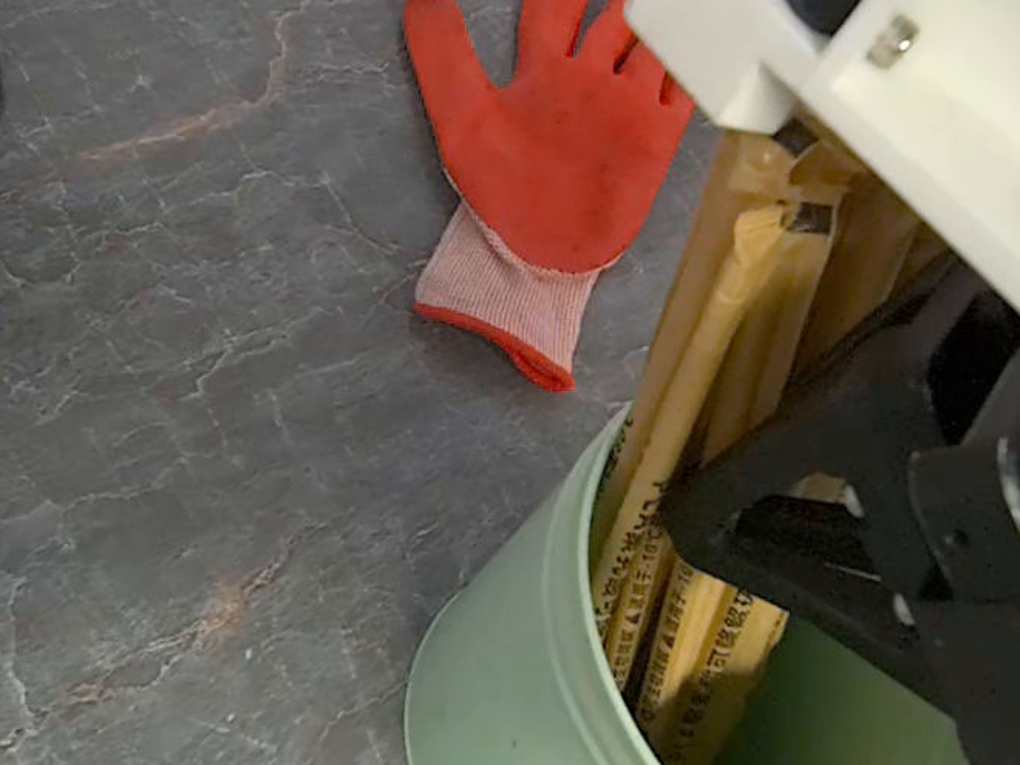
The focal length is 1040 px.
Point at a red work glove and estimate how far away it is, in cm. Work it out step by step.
Pixel: (557, 153)
Endpoints: (445, 170), (671, 160)
Size in the image = sqrt((671 - 445)^2 + (170 - 160)^2) = 226 px
True size: about 10.1 cm
Depth = focal length * true size / size in the image = 1040 * 10.1 / 226 = 46.5 cm
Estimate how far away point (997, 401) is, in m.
0.14
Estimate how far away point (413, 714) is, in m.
0.33
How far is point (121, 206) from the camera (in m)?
0.38
